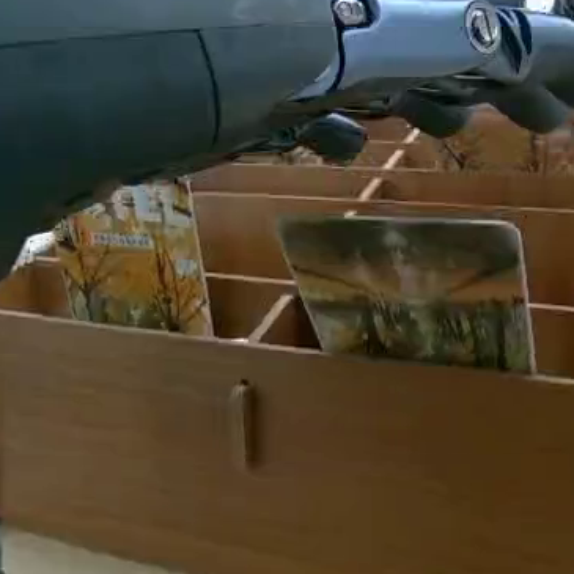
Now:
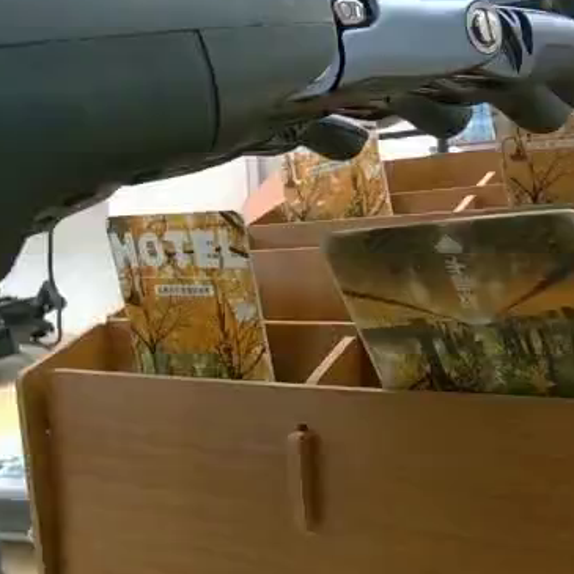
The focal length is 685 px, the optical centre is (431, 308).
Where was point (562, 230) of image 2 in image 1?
[497, 239]
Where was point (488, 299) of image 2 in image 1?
[425, 285]
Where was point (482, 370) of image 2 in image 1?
[414, 342]
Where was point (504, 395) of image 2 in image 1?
[433, 364]
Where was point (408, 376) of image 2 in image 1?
[346, 342]
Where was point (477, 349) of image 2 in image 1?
[411, 325]
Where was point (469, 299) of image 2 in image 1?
[408, 283]
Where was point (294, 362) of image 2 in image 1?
[229, 309]
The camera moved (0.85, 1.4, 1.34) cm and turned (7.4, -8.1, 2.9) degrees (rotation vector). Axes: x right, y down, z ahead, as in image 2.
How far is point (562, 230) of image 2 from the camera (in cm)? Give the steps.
Match in image 1: (497, 239)
Lens distortion: small
Without the rotation = (497, 239) rotated by (-7.4, 8.1, -2.9) degrees = (595, 321)
Parallax in y = 321 − 230 = 91 px
Pixels from centre = 321 − 308 = 13 px
Depth = (focal length × move down − pixels from centre × move ahead) ÷ parallax = (685 × 1.4 − 13 × 1.34) ÷ 91 = (959 − 17.42) ÷ 91 = 941.58 ÷ 91 = 10.3 cm
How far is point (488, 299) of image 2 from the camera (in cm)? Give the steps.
Match in image 1: (425, 285)
Lens distortion: small
Without the rotation = (425, 285) rotated by (-7.4, 8.1, -2.9) degrees = (524, 372)
Parallax in y = 372 − 299 = 73 px
Pixels from centre = 372 − 308 = 64 px
Depth = (focal length × move down − pixels from centre × move ahead) ÷ parallax = (685 × 1.4 − 64 × 1.34) ÷ 73 = (959 − 85.76) ÷ 73 = 873.24 ÷ 73 = 12.0 cm
